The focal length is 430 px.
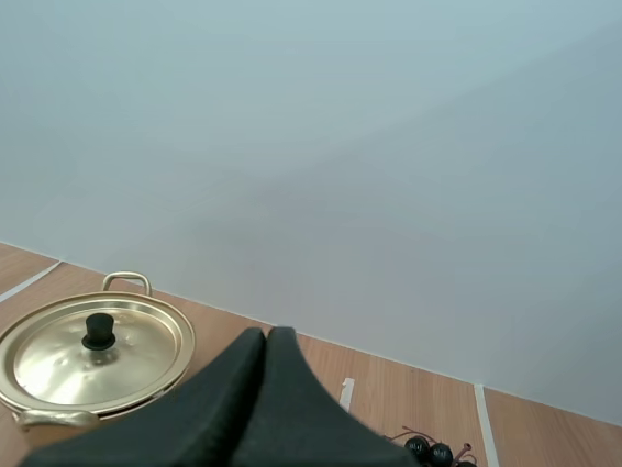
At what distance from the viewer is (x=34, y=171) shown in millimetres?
597

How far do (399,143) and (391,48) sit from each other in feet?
0.317

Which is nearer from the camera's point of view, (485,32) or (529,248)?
(485,32)

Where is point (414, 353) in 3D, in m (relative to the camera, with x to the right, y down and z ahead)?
(0.136, 0.157, 0.559)

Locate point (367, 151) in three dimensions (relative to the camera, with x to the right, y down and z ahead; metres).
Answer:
(0.063, -0.092, 0.475)

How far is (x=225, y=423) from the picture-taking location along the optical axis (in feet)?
0.225

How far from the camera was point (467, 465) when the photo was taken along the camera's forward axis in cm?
36.4

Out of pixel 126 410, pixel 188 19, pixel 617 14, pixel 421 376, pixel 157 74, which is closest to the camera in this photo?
pixel 126 410

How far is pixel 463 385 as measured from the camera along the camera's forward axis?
548 mm

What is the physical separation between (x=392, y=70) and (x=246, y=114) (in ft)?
0.559

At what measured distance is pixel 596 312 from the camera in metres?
0.483

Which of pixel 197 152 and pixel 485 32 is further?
pixel 197 152

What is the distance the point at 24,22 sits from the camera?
1.686 feet

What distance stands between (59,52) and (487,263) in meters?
0.570

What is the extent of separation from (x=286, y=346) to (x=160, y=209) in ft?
1.668

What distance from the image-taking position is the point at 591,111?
40.9 centimetres

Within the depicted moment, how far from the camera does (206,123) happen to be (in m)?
0.508

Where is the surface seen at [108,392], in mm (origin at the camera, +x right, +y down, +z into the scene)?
(-167, 131, 353)

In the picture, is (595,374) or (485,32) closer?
(485,32)

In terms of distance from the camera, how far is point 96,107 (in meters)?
0.535

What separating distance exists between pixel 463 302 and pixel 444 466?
0.664ft

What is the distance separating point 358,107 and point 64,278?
0.472m

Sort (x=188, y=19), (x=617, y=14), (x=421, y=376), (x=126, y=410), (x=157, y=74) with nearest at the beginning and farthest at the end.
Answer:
(x=126, y=410) < (x=617, y=14) < (x=188, y=19) < (x=157, y=74) < (x=421, y=376)
